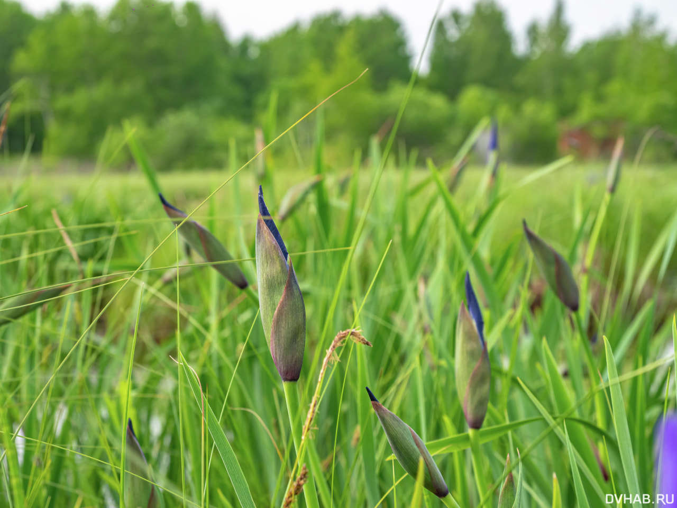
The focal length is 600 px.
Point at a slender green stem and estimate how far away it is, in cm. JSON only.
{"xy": [592, 253], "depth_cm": 44.4}
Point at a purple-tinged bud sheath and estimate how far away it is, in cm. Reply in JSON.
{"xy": [279, 298], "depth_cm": 23.1}
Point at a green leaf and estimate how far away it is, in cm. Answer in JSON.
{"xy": [563, 407], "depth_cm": 34.7}
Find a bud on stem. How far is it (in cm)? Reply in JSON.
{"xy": [409, 449], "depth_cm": 23.3}
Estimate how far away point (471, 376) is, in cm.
26.4
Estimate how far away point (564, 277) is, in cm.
33.9
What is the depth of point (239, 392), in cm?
45.9
